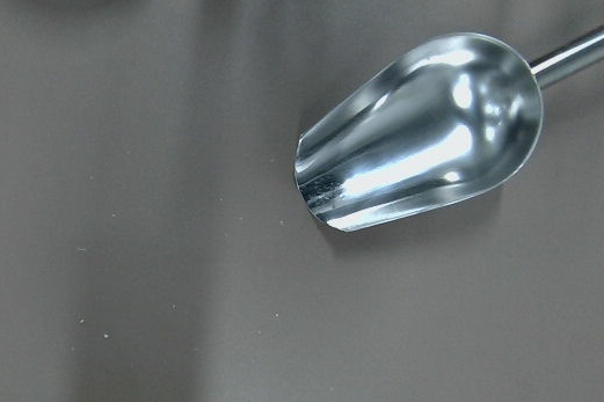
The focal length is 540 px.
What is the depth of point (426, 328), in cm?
35.6
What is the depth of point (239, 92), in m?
0.363
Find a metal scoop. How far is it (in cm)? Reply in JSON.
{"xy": [420, 131], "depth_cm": 33.2}
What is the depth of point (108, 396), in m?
0.368
